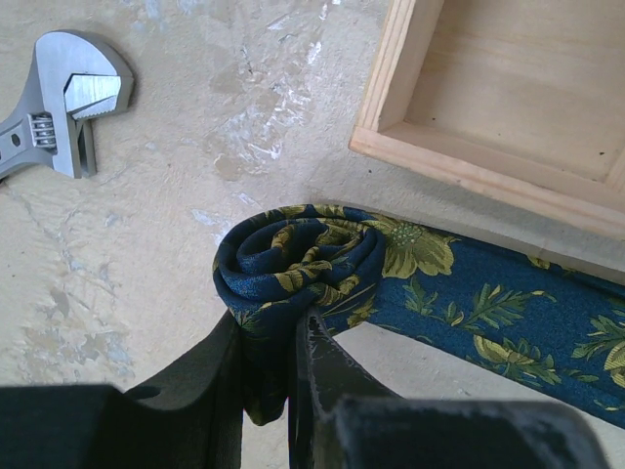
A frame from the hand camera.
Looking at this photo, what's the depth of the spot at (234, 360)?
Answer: 0.092 meters
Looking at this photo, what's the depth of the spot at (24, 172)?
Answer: 0.239 meters
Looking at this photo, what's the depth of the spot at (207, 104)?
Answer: 0.185 meters
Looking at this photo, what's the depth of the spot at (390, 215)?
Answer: 0.172 meters
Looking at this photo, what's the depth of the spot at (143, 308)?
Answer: 0.238 meters
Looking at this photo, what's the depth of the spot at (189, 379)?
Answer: 0.081 meters
